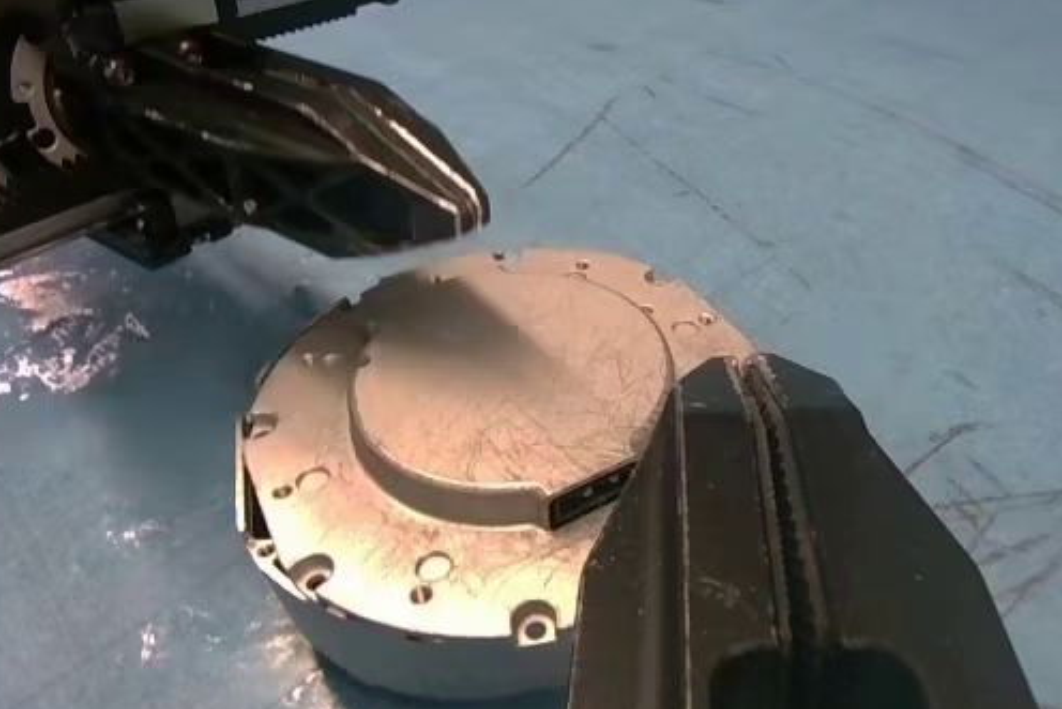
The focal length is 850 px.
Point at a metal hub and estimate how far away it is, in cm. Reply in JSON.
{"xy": [437, 446], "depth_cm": 13.8}
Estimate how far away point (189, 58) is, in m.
0.151
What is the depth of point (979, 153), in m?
0.300
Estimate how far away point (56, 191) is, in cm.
16.3
